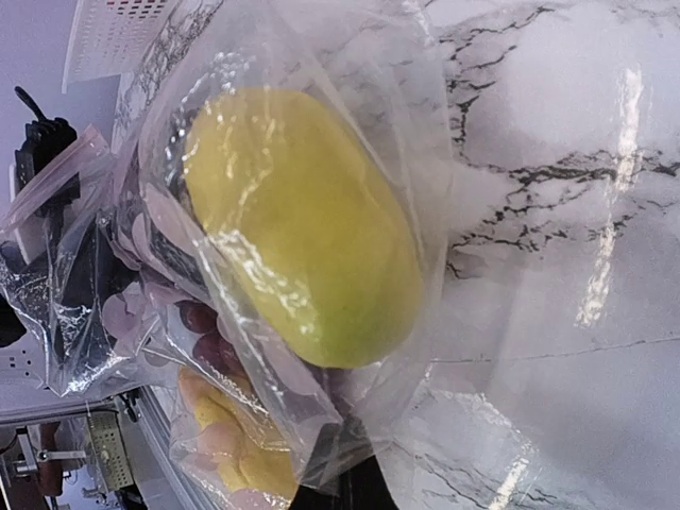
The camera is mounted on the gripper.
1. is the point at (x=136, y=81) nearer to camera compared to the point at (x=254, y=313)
no
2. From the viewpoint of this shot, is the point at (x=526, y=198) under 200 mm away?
yes
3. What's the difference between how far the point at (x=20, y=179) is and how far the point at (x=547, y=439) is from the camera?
68 mm farther.
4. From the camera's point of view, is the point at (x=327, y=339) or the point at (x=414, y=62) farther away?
I'd go with the point at (x=414, y=62).
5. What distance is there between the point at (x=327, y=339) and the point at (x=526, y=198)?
About 65 mm, straight-line.
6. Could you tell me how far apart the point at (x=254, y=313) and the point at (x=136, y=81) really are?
Roughly 504 mm in a straight line.
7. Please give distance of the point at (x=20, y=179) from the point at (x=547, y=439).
That's roughly 265 mm.
